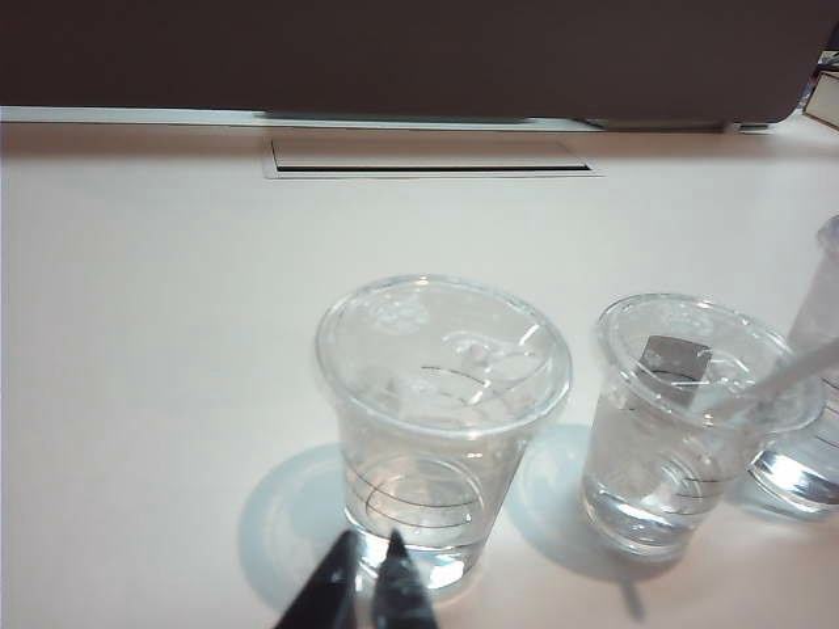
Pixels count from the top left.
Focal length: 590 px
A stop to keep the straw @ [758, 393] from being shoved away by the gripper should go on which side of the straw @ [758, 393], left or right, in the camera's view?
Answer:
Right.
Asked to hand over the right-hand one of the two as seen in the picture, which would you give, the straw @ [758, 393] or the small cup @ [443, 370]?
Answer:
The straw.
